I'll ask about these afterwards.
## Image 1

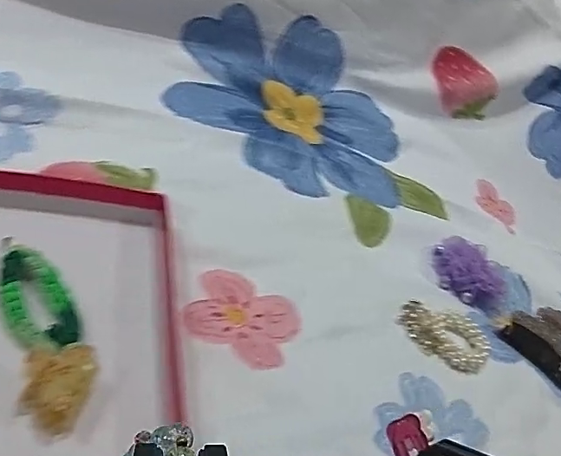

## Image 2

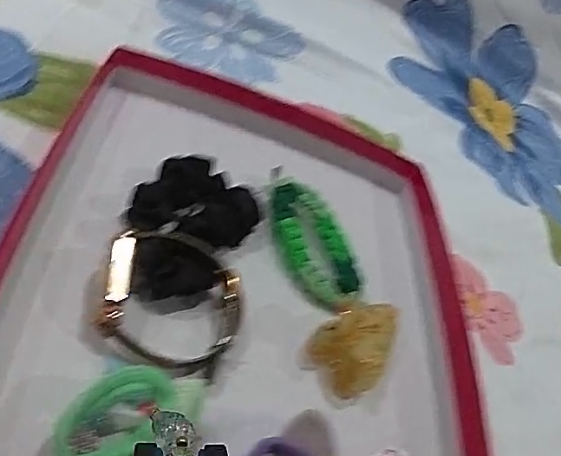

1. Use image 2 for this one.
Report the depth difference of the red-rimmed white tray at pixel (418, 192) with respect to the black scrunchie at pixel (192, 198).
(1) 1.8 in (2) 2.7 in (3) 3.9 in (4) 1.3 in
(3)
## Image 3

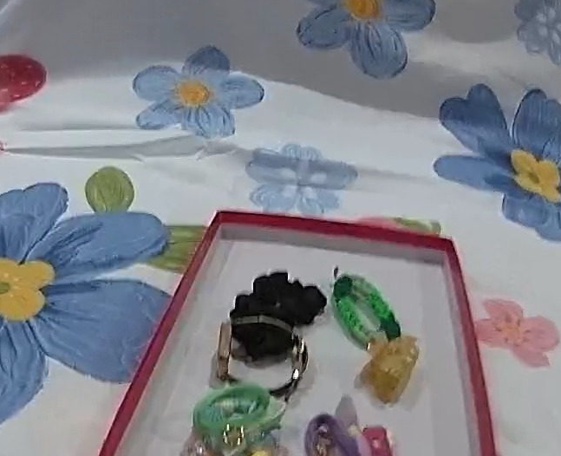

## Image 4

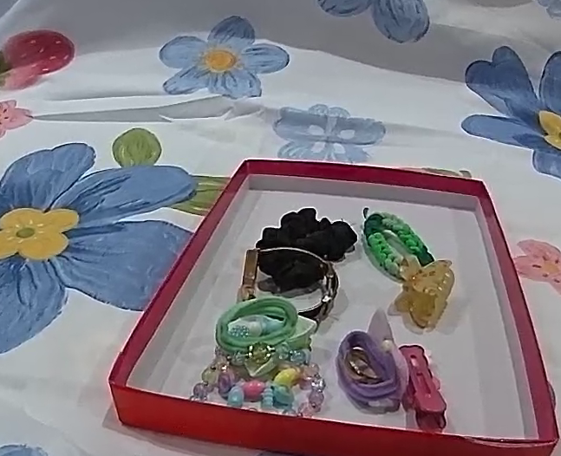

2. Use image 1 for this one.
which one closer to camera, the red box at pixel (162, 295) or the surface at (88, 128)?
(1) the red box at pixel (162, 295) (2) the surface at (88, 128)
(1)
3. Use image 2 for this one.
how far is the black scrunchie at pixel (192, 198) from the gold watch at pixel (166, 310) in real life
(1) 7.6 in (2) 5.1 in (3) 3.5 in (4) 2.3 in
(4)
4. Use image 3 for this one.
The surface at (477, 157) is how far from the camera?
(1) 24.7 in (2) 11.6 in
(1)
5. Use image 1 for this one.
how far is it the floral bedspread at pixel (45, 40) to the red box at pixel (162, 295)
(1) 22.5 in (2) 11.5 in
(2)
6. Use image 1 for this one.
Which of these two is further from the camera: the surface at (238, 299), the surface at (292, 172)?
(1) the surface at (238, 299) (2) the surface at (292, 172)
(2)
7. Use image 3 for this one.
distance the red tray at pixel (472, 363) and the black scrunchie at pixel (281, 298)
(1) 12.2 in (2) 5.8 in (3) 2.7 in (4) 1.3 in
(2)
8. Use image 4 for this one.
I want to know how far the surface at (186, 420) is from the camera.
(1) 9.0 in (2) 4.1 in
(1)
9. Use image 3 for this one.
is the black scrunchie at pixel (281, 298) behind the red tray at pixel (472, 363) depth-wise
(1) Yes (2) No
(1)
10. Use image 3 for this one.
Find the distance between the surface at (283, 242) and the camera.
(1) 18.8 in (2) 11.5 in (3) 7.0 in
(1)
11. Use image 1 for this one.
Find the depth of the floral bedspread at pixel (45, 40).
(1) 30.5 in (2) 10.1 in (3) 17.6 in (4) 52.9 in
(3)
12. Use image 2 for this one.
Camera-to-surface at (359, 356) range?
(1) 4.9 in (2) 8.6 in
(2)
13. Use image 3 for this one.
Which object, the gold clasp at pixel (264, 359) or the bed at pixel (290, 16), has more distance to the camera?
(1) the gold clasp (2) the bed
(2)
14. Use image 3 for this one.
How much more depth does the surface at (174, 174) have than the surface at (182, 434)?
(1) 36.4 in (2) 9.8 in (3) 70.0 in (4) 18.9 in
(2)
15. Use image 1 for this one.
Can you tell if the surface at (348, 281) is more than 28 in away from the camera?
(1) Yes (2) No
(2)
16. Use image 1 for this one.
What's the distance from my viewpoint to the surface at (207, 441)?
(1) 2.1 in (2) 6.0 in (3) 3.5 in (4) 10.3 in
(4)
